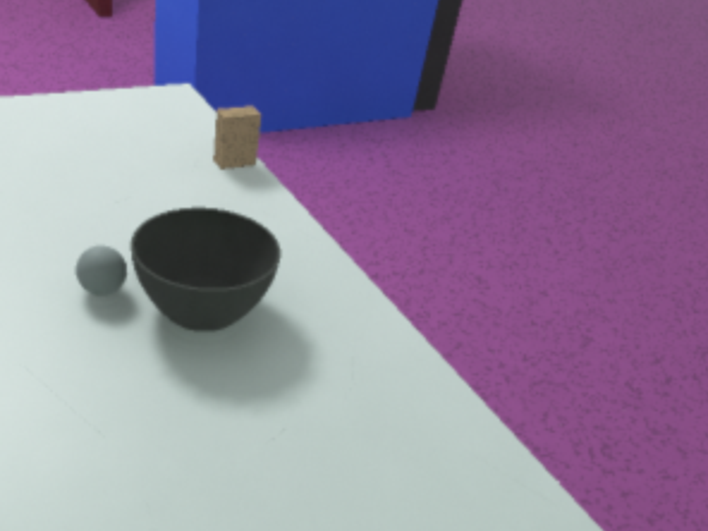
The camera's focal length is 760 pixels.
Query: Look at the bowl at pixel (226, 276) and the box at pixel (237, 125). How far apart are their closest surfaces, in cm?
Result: 19.1 centimetres.
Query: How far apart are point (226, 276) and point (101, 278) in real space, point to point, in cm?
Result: 11.2 centimetres.
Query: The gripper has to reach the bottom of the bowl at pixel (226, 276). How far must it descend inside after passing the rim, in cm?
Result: 5.7 centimetres.
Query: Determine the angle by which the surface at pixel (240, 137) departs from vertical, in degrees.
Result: 0 deg.
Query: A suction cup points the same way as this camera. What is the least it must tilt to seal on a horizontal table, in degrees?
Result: 57 deg.
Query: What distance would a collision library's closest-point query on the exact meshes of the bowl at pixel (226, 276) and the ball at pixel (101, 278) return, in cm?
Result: 1.4 centimetres.
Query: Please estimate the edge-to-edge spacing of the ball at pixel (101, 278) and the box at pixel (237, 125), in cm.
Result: 23.6 centimetres.
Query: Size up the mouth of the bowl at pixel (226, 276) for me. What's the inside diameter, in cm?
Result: 11.6 centimetres.
